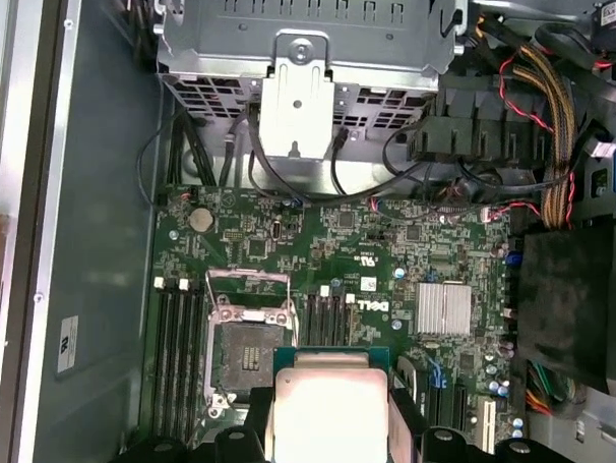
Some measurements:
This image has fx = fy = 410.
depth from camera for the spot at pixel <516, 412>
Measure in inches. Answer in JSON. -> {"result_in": 12.9}
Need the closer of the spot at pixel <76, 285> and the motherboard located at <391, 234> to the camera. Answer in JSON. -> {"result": "spot at pixel <76, 285>"}
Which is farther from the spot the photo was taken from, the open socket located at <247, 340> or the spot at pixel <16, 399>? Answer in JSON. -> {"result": "open socket located at <247, 340>"}
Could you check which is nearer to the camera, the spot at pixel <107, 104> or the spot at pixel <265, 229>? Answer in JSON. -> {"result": "spot at pixel <107, 104>"}
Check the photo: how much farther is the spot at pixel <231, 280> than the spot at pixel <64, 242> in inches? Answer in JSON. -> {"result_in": 5.1}
